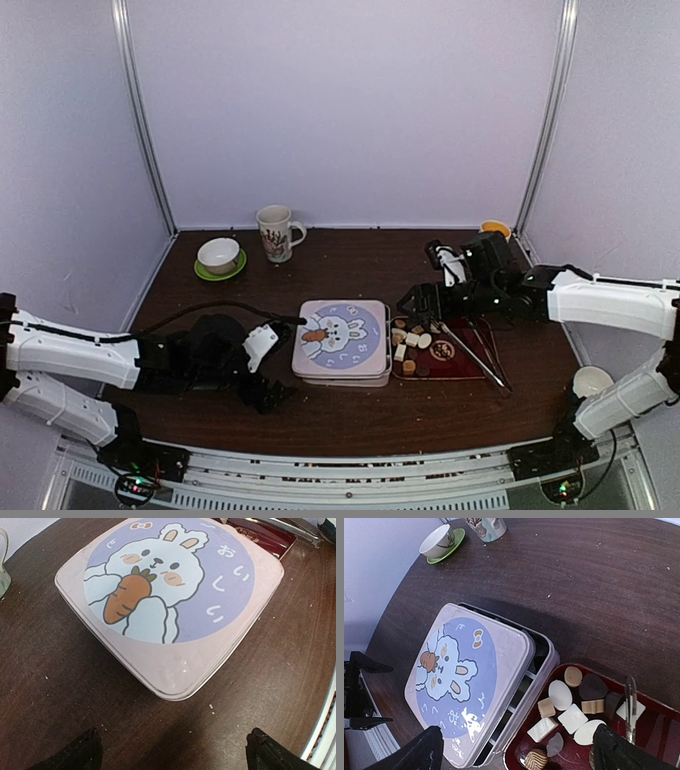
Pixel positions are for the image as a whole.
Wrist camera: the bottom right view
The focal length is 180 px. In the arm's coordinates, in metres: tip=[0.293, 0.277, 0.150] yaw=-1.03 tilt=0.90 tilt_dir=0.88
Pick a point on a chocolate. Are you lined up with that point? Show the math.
Chocolate: at (572, 717)
Where the gripper would land, going straight down: (557, 725)
Error right in the image ≈ 0.020 m
Error up in the image ≈ 0.009 m
Image right, in the arm's axes = (cos(yaw), sin(yaw)) = (cos(-1.03), sin(-1.03)) = (0.515, -0.857)
Image up, in the arm's axes = (-sin(yaw), cos(yaw)) = (0.857, 0.515)
Move = error right × image right + error up × image up = 0.020 × (0.515, -0.857) + 0.009 × (0.857, 0.515) = (0.018, -0.013) m
Target = tip + move = (0.293, 0.277) + (0.018, -0.013) = (0.311, 0.264) m
Length of the move = √(0.018² + (-0.013)²) = 0.022 m
Lined up (within 0.02 m)? 0.022 ≥ 0.02, so no
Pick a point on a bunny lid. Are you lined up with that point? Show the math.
Bunny lid: at (464, 681)
Where the gripper would land, going straight down: (557, 725)
Error right in the image ≈ -0.088 m
Error up in the image ≈ 0.053 m
Image right, in the arm's axes = (cos(yaw), sin(yaw)) = (cos(-1.03), sin(-1.03)) = (0.515, -0.857)
Image up, in the arm's axes = (-sin(yaw), cos(yaw)) = (0.857, 0.515)
Move = error right × image right + error up × image up = -0.088 × (0.515, -0.857) + 0.053 × (0.857, 0.515) = (0.000, 0.103) m
Target = tip + move = (0.293, 0.277) + (0.000, 0.103) = (0.293, 0.380) m
Length of the move = √(0.000² + 0.103²) = 0.103 m
Lined up (within 0.02 m)? 0.103 ≥ 0.02, so no
